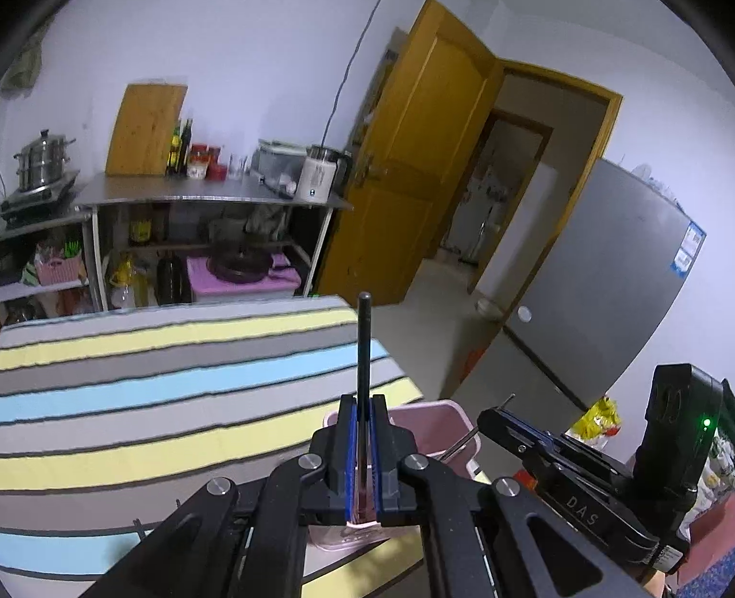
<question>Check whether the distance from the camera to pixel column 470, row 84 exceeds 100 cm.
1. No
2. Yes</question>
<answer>2.</answer>
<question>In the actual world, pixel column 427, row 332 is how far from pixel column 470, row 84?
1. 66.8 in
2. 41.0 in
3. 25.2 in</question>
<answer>1.</answer>
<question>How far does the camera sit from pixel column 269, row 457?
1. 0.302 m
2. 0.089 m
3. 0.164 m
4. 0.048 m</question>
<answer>1.</answer>
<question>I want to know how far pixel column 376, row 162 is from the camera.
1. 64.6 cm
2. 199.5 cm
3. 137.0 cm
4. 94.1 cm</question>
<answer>3.</answer>
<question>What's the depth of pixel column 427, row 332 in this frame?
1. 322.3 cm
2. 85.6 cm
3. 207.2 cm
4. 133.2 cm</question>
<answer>3.</answer>
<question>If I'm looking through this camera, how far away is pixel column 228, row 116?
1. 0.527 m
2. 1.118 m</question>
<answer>2.</answer>
